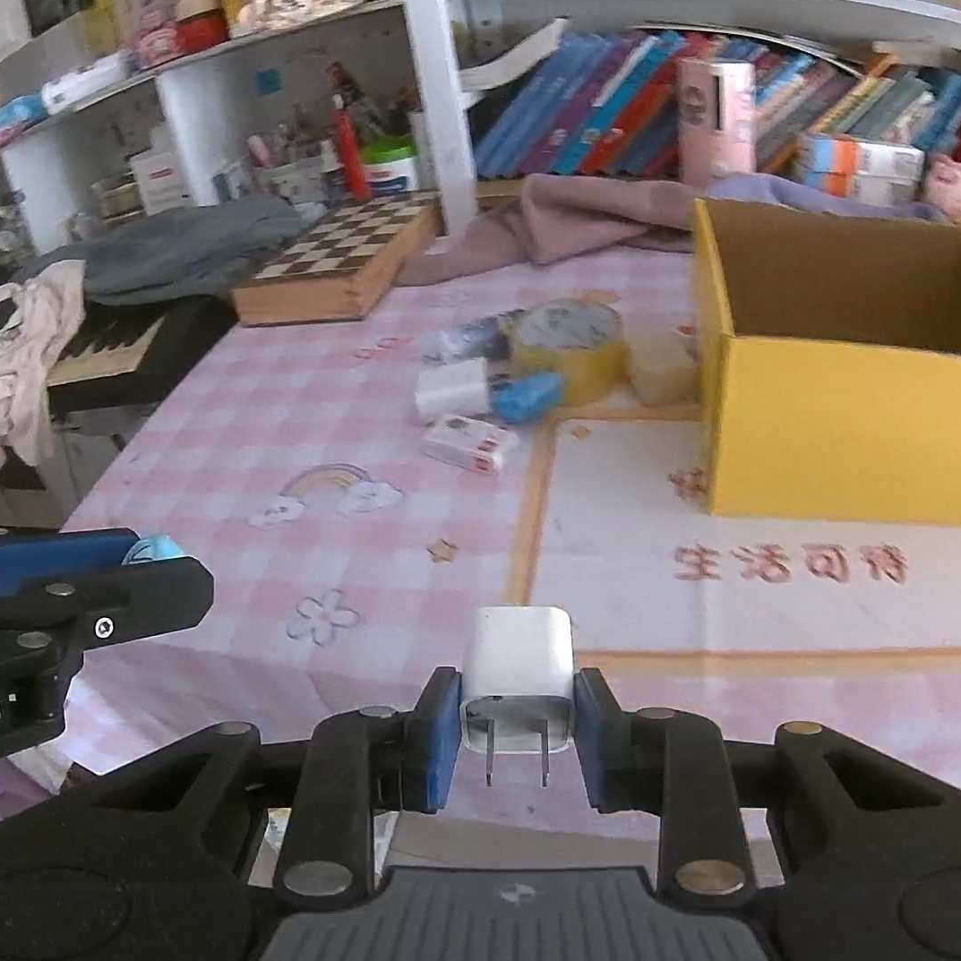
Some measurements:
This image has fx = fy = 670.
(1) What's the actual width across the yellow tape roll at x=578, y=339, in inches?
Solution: Approximately 3.2 in.
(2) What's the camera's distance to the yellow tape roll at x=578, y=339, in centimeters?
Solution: The camera is 48.0 cm from the yellow tape roll at x=578, y=339.
